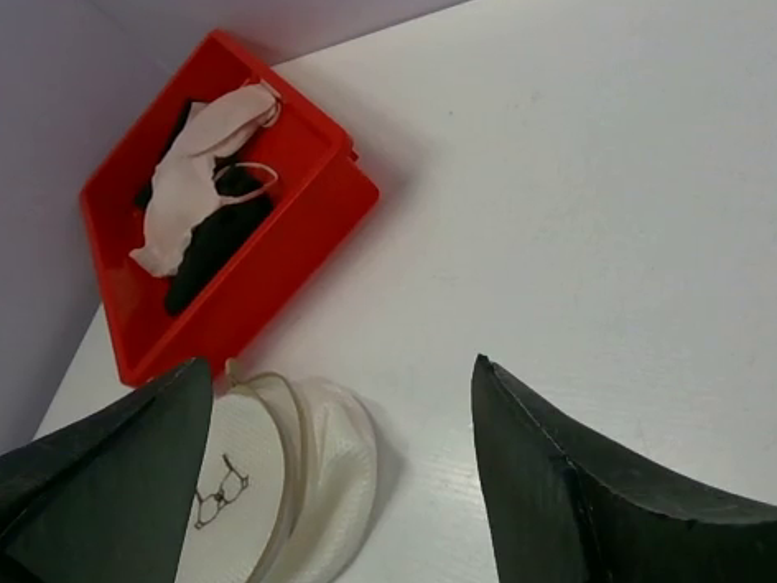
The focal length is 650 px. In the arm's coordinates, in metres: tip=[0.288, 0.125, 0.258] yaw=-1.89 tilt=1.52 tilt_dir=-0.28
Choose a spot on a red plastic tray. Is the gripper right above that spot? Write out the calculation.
Red plastic tray: at (321, 193)
Going straight down, the gripper lands at: (681, 578)
Error right in the picture ≈ -0.183 m
Error up in the picture ≈ 0.314 m
Picture right, in the arm's axes = (cos(yaw), sin(yaw)) = (cos(-1.89), sin(-1.89)) = (-0.314, -0.949)
Picture up, in the arm's axes = (-sin(yaw), cos(yaw)) = (0.949, -0.314)
Move = error right × picture right + error up × picture up = -0.183 × (-0.314, -0.949) + 0.314 × (0.949, -0.314) = (0.355, 0.075) m
Goal = tip + move = (0.288, 0.125) + (0.355, 0.075) = (0.643, 0.200) m
Distance to move = √(0.355² + 0.075²) = 0.363 m
Lined up (within 0.02 m)? 0.363 ≥ 0.02, so no
